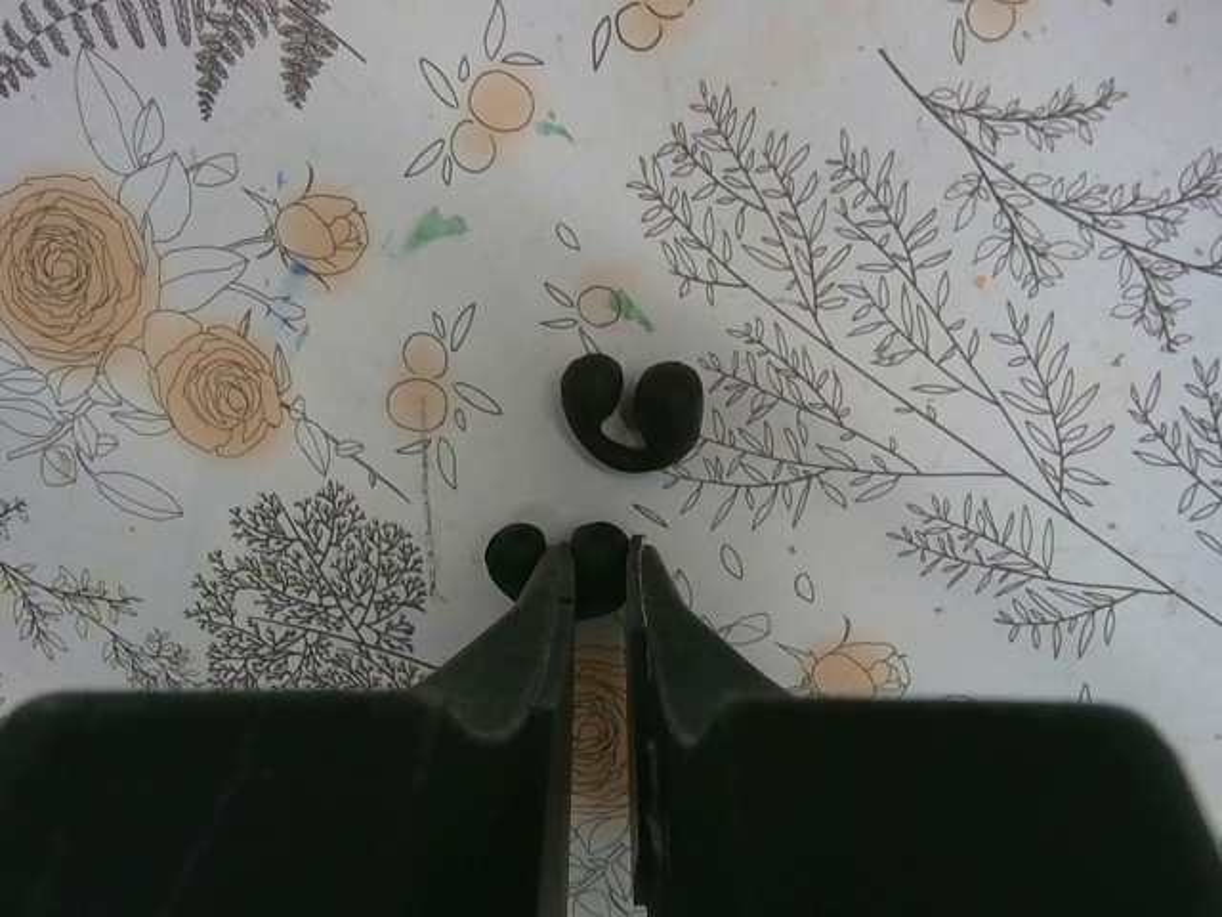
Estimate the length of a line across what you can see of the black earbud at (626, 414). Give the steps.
Real size ≈ 2.6 cm
Endpoints: (565, 408), (701, 422)
Size in pixels = √((701 - 565)² + (422 - 408)²) = 137 px
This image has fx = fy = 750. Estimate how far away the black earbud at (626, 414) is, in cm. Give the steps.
Depth = focal length × real size / size in pixels = 750 × 2.6 / 137 = 14.2 cm
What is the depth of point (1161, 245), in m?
0.136
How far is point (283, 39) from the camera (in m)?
0.145
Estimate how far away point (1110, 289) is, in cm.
13.8
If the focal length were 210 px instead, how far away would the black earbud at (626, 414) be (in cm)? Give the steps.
Depth = focal length × real size / size in pixels = 210 × 2.6 / 137 = 4.0 cm
